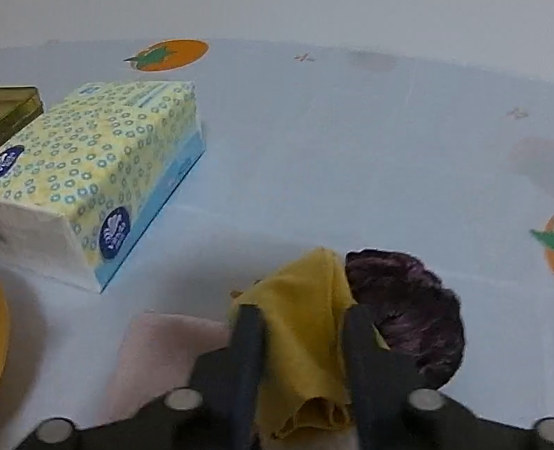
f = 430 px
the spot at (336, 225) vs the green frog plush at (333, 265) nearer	can't see any green frog plush
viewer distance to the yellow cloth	4.5 inches
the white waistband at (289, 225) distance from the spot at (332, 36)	not in frame
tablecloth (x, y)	(504, 160)
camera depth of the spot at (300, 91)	12.8 inches
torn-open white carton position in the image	no torn-open white carton in this image
